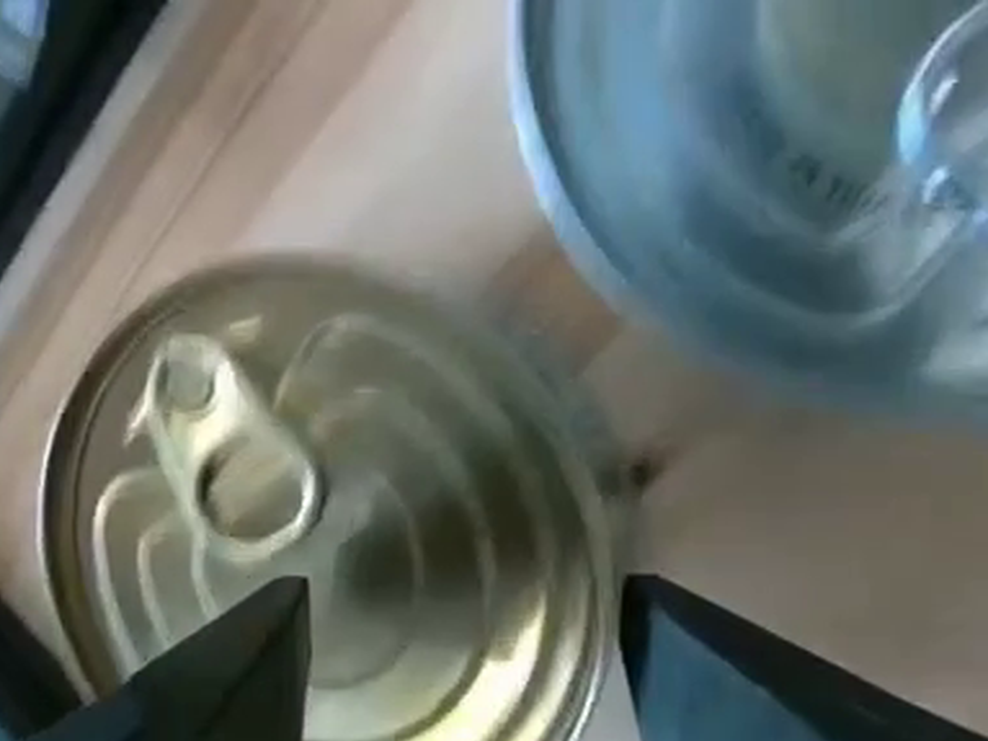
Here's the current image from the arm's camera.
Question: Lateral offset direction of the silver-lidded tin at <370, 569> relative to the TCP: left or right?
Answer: left

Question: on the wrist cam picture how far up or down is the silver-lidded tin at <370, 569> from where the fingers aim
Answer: 5 millimetres up

